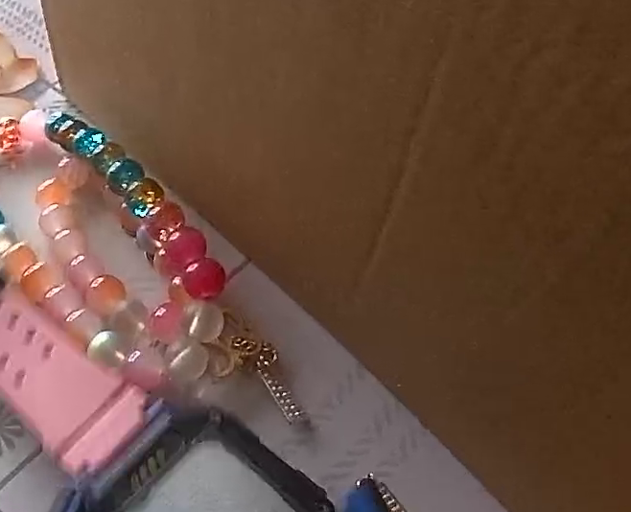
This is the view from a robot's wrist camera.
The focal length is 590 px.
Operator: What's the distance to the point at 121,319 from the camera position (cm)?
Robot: Maybe 12.4 centimetres.
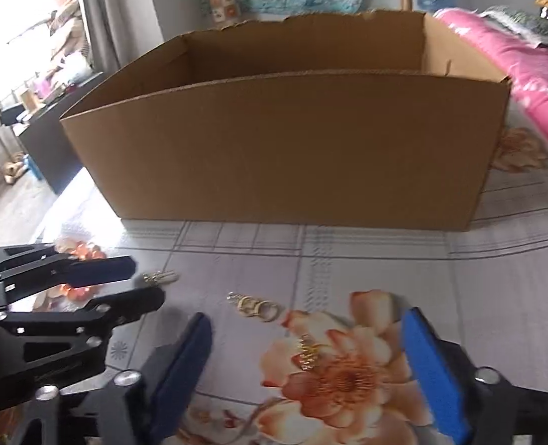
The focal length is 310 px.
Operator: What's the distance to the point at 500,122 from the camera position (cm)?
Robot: Maybe 12.1 centimetres.
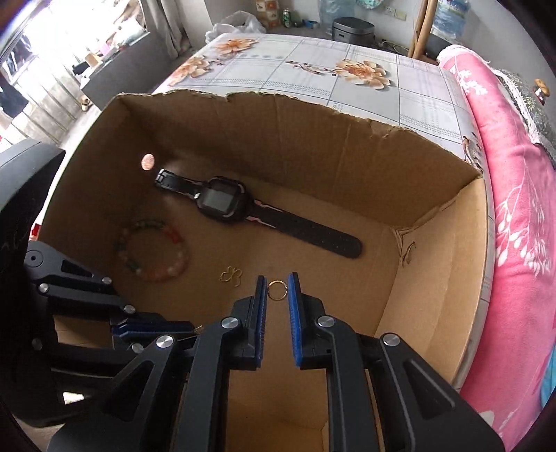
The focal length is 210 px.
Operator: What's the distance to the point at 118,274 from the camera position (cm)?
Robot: Maybe 19.9 centimetres.
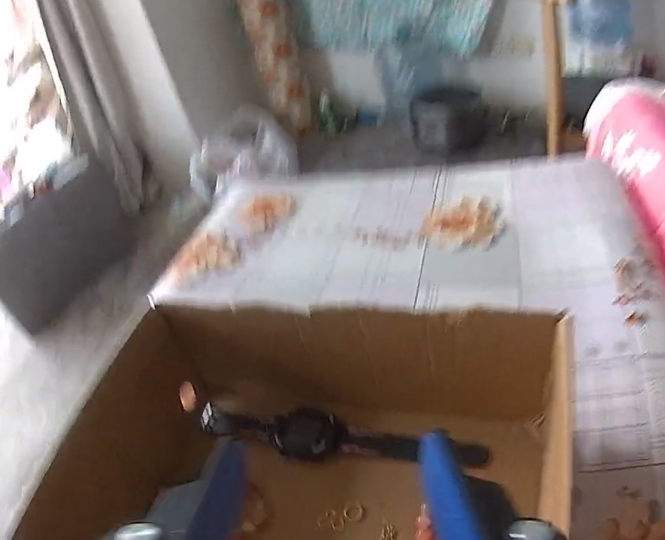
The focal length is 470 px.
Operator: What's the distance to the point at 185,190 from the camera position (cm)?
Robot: Maybe 193.9 centimetres.
